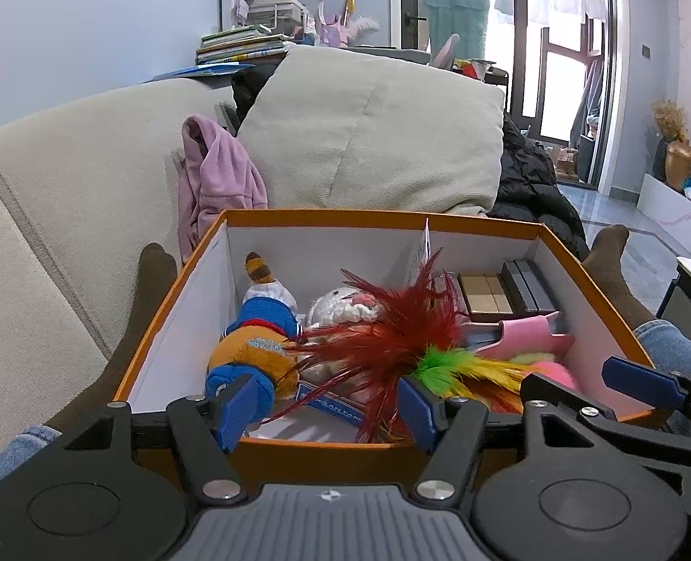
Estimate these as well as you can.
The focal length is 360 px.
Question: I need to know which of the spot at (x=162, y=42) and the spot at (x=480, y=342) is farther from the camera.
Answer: The spot at (x=162, y=42)

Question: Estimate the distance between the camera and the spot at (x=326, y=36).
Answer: 162.5 cm

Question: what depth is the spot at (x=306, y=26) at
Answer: 132.1 cm

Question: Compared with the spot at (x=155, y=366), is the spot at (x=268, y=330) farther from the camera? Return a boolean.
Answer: True

